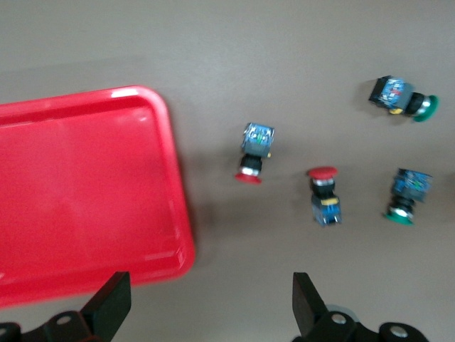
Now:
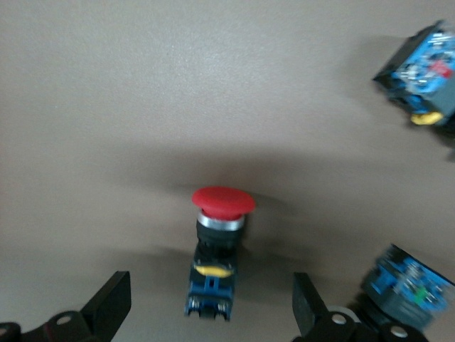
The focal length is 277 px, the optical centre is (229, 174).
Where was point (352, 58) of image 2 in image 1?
[356, 93]
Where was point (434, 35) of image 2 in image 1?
[389, 80]
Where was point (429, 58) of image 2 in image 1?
[390, 90]
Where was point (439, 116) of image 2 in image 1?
[401, 110]
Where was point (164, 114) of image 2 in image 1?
[283, 142]
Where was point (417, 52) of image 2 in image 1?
[384, 88]
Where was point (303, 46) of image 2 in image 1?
[334, 95]
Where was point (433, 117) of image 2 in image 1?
[398, 110]
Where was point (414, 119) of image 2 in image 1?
[390, 111]
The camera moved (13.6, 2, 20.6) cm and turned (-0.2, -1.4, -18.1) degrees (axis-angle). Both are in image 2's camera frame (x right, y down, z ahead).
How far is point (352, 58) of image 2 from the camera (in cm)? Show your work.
Same point in image 1: (356, 93)
Lens distortion: small
With the camera's turn undone = (356, 93) rotated by (0.2, 1.4, 18.1) degrees = (384, 136)
Parallax in y = 136 - 58 = 78 px
Pixels from centre = 136 - 174 = -38 px
Depth = (focal length * move down - pixels from centre * move ahead) / parallax = (277 * 2 - (-38) * 20.6) / 78 = (554 - (-782.8)) / 78 = 1336.8 / 78 = 17.1 cm
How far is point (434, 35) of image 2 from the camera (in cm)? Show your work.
Same point in image 1: (389, 80)
Lens distortion: small
With the camera's turn undone = (389, 80) rotated by (0.2, 1.4, 18.1) degrees = (420, 134)
Parallax in y = 134 - 35 = 99 px
Pixels from centre = 134 - 174 = -40 px
Depth = (focal length * move down - pixels from centre * move ahead) / parallax = (277 * 2 - (-40) * 20.6) / 99 = (554 - (-824)) / 99 = 1378 / 99 = 13.9 cm
